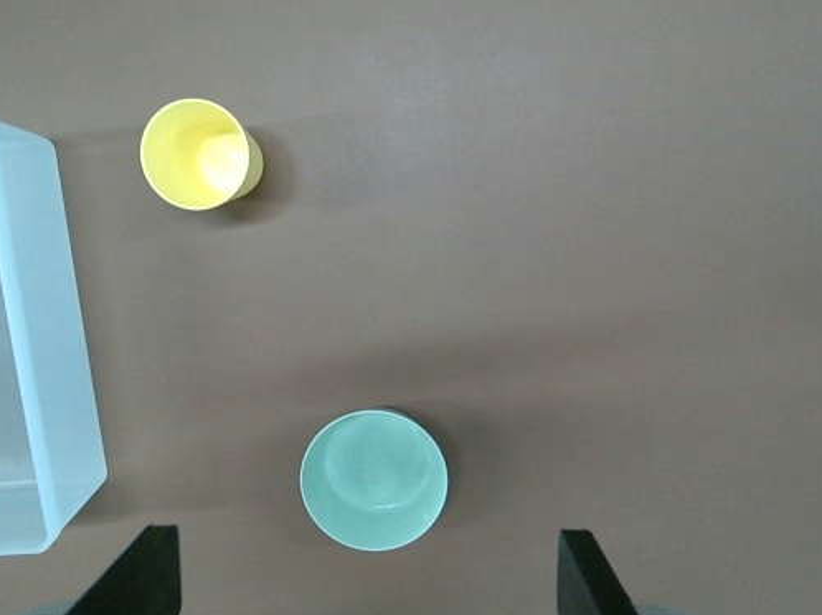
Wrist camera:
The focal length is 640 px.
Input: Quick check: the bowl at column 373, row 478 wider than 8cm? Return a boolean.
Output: True
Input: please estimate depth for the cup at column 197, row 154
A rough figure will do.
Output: Depth: 52cm.
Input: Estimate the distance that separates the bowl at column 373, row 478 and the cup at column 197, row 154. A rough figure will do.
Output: 32cm or so.
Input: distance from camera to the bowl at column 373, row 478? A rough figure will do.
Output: I'd say 57cm.
